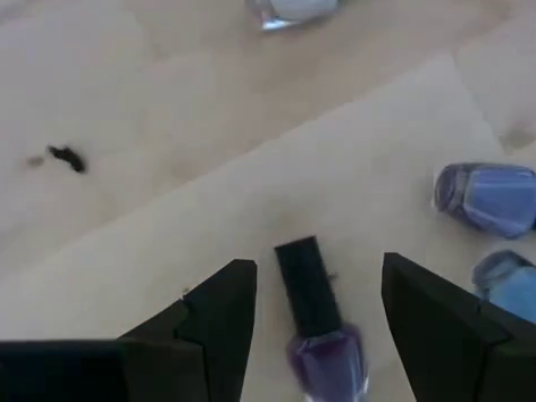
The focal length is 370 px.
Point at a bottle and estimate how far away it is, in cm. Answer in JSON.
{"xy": [491, 195], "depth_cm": 12.7}
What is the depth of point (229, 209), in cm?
14.0
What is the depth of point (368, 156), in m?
0.144
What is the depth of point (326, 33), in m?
0.147
